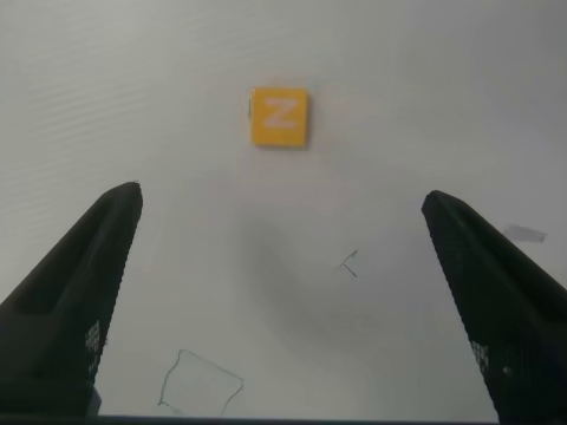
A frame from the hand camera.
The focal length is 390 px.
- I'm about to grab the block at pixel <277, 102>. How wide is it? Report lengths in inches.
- 1.2 in
